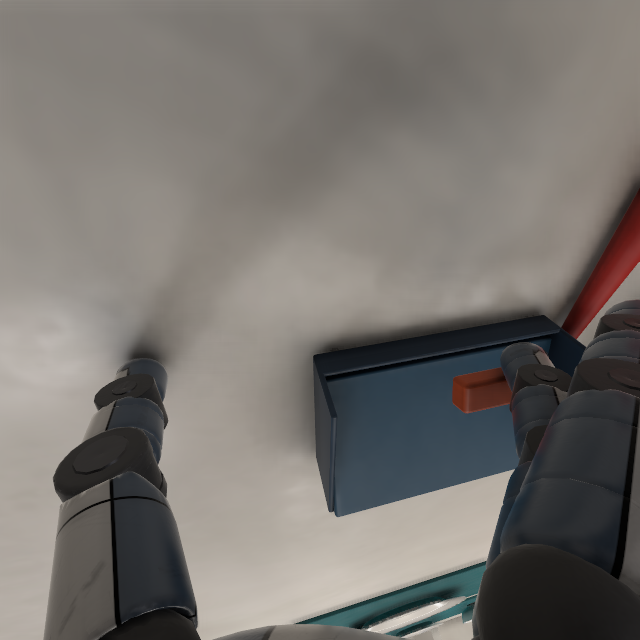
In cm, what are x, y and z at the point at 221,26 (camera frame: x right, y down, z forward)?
(-2.6, -7.6, 7.9)

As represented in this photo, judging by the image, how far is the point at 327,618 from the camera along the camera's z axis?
0.669 meters

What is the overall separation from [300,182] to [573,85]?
10.3 centimetres

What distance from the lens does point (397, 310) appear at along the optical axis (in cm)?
15.7

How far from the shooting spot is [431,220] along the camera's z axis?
5.09 inches

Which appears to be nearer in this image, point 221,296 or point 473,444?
point 221,296

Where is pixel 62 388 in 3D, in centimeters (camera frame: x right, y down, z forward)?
(-11.7, 3.1, 13.9)

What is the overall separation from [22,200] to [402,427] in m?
0.191

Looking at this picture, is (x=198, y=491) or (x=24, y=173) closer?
(x=24, y=173)

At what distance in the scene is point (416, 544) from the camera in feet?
1.583

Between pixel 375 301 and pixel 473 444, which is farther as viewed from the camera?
pixel 473 444

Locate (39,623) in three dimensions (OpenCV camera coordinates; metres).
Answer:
(-0.289, 0.312, 0.314)

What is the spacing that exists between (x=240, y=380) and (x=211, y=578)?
338 mm

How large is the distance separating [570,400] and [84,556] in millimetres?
100

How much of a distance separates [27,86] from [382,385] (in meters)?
0.169

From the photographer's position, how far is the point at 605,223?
0.153 m

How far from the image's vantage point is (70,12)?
0.237ft

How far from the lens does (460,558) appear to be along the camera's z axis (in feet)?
2.146

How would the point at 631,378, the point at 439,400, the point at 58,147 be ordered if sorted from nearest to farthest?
the point at 631,378, the point at 58,147, the point at 439,400

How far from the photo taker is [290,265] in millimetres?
127

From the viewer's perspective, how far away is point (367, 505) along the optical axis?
196mm

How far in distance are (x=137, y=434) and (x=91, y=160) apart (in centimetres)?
8.1

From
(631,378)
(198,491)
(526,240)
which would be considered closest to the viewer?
(631,378)
